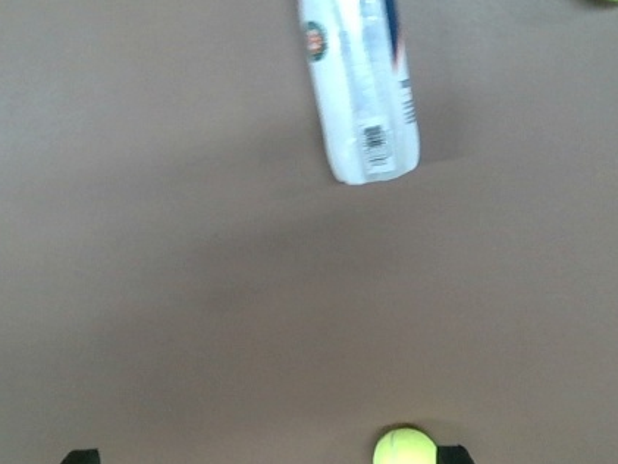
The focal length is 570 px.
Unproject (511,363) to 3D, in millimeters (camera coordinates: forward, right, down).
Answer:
(557, 200, 130)

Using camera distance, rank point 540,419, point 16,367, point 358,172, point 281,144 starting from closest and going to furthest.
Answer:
point 358,172 < point 281,144 < point 540,419 < point 16,367

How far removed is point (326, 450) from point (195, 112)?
386mm

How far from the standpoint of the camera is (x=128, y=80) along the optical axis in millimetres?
522

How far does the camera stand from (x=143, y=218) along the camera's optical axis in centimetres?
56.4

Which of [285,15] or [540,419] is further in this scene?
[540,419]

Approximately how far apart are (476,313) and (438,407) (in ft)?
0.376

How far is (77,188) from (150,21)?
0.591 feet

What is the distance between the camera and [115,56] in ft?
1.696

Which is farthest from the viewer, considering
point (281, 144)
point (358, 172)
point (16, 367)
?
point (16, 367)

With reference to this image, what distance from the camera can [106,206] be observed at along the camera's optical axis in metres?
0.566

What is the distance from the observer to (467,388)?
0.573 meters

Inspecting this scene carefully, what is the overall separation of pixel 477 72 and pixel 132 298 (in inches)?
15.87

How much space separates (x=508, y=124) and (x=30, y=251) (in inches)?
19.33

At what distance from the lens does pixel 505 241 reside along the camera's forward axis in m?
0.520

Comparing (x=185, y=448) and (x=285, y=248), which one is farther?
(x=185, y=448)

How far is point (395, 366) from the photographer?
0.577 metres

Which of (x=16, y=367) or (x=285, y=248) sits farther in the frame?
(x=16, y=367)

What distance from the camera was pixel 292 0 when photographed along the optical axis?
1.582 ft

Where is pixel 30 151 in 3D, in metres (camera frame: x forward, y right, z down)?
(0.559, -0.275, -0.079)

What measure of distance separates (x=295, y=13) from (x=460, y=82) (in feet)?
0.495

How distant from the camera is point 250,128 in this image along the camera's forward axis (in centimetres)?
52.1

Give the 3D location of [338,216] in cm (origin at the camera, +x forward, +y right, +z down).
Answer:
(53.5, 2.7, -1.4)
